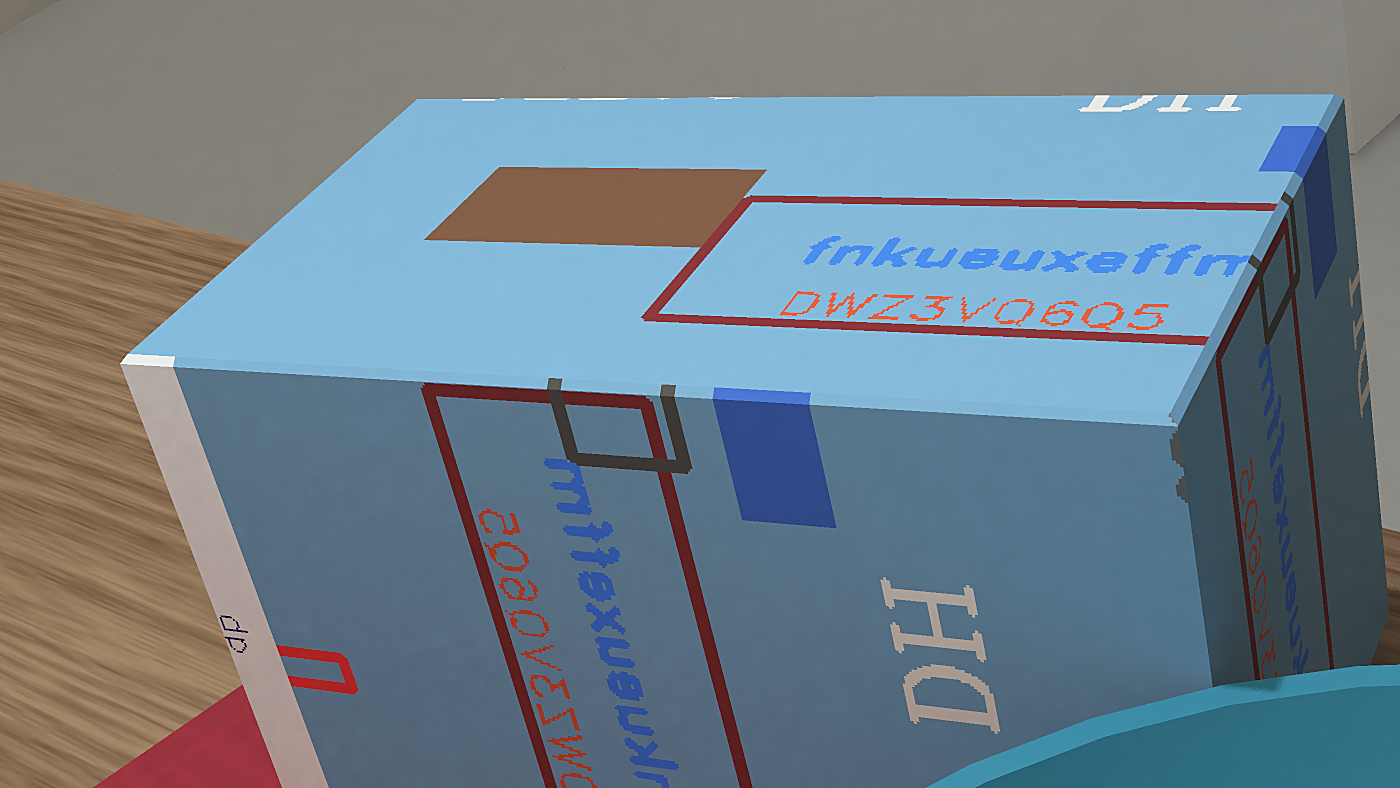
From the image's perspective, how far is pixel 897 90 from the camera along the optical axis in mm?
2554

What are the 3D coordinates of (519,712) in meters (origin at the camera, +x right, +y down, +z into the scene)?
(-0.020, 0.035, 0.267)

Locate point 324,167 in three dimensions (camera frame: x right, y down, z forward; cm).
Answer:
(-41.5, -25.0, 270.4)

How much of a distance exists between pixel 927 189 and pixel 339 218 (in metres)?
0.070

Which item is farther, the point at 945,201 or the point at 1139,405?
the point at 945,201

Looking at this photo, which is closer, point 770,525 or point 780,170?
point 770,525

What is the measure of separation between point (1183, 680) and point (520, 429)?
0.069m

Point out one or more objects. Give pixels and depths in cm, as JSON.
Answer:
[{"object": "box", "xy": [777, 434], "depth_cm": 22.9}]

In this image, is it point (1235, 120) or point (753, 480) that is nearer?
point (753, 480)

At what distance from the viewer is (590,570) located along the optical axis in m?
0.250

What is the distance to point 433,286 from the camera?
0.262 metres

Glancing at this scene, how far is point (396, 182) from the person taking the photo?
0.945 ft

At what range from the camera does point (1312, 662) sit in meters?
0.257

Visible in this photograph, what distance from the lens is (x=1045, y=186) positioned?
0.826 ft

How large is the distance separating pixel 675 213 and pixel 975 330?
4.7 centimetres

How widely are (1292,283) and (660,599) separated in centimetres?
7.0

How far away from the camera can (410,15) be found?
3067mm

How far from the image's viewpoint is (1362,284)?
2020mm
